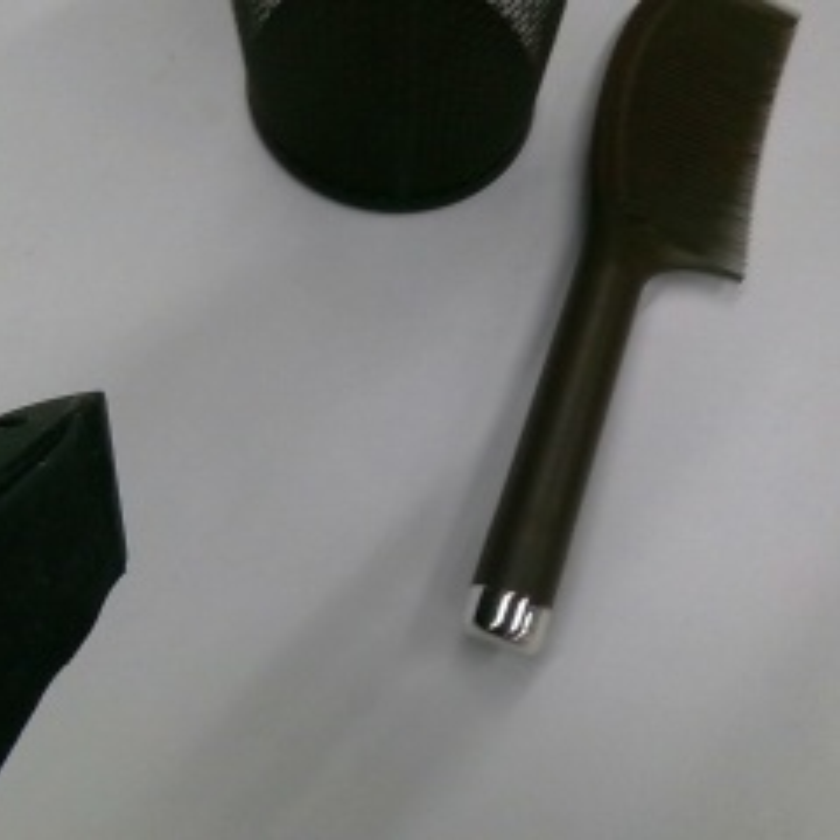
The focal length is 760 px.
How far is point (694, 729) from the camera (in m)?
0.179
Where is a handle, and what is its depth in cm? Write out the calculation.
Location: (516, 582)
Edge pixels: (527, 422), (597, 442)
Span in pixels = sqrt((597 - 527)^2 + (442 - 422)^2) = 73 px
Actual span ≈ 1.7 cm
Depth = focal length * actual span / span in pixels = 760 * 1.7 / 73 = 17.7 cm
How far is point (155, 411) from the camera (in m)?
0.190
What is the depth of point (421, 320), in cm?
20.3
